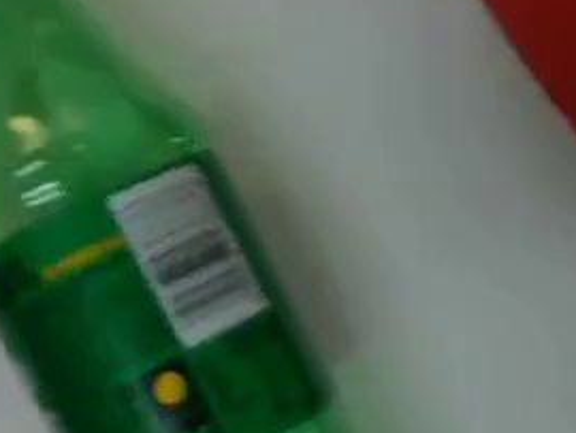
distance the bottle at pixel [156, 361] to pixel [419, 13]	11.2 cm
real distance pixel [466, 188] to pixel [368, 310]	3.9 cm
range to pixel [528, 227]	32.1 cm
